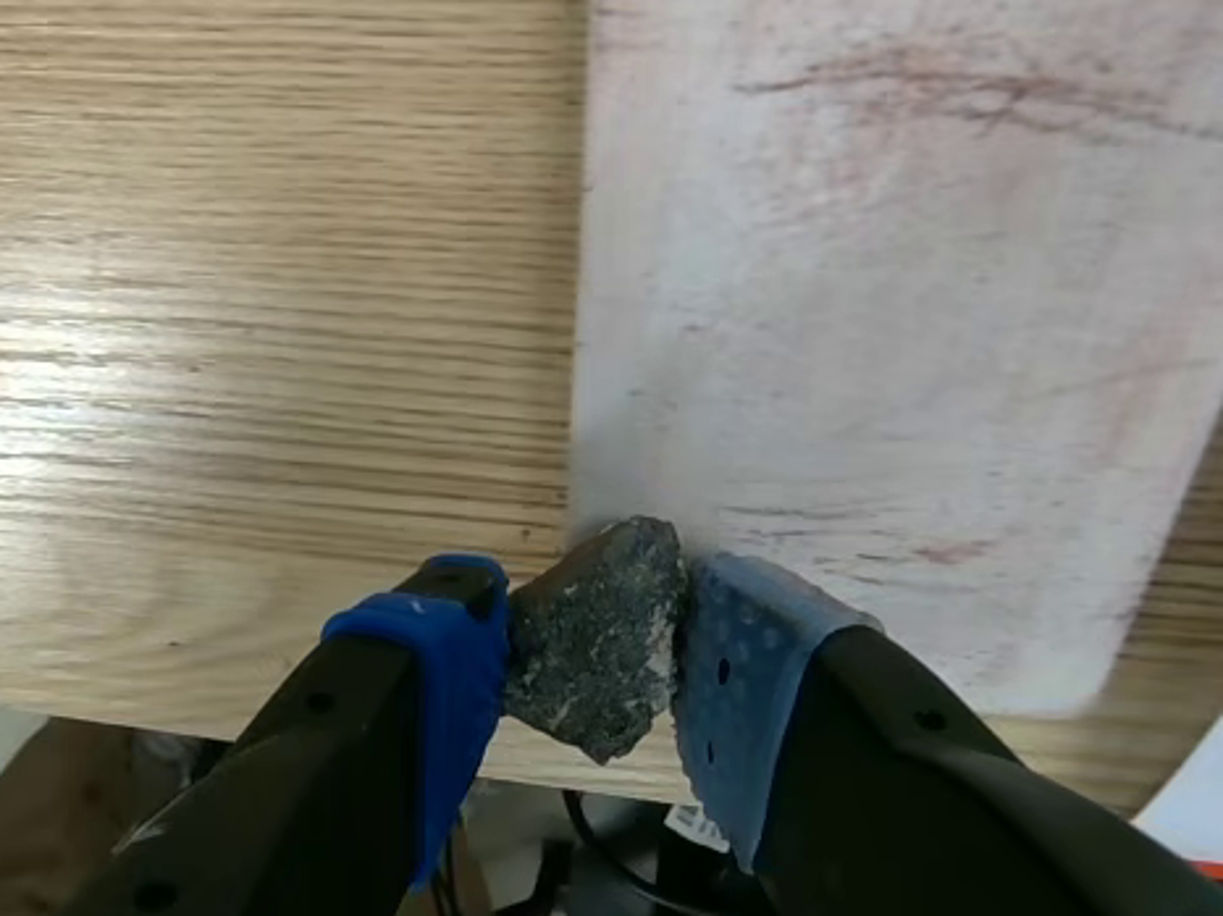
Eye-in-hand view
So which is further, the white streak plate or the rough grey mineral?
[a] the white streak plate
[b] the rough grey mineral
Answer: [b] the rough grey mineral
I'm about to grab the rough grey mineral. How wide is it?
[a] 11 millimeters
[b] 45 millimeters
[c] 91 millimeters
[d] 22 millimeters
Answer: [d] 22 millimeters
